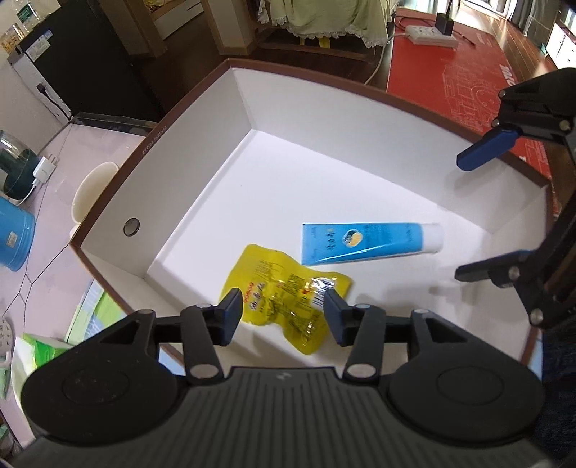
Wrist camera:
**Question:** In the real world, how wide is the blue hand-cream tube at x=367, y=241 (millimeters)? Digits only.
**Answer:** 36

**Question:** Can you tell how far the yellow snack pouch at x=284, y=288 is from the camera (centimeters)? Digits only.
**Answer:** 24.1

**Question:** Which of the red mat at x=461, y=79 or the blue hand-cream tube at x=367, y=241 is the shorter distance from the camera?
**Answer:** blue hand-cream tube

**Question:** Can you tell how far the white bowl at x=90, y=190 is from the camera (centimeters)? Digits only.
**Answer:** 26.1

